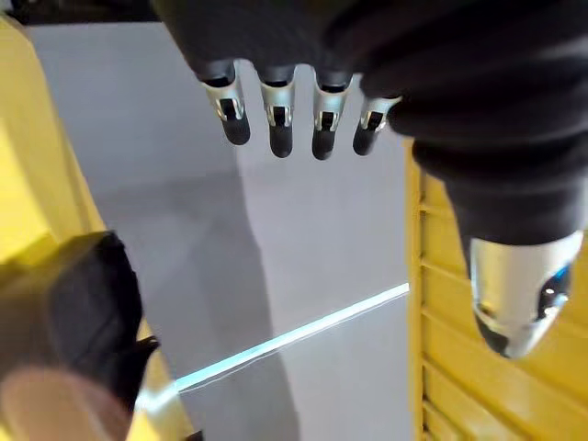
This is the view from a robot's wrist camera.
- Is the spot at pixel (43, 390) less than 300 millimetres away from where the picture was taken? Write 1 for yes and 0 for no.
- 1
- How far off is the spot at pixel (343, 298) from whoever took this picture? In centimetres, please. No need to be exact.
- Close to 98 centimetres.
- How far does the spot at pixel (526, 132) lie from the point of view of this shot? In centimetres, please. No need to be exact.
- Roughly 5 centimetres from the viewpoint.
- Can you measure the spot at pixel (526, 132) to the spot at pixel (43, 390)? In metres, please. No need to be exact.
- Estimated: 0.19 metres.
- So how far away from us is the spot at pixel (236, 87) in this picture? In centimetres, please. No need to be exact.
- Roughly 13 centimetres.
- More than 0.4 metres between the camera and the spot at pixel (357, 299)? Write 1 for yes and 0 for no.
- 1
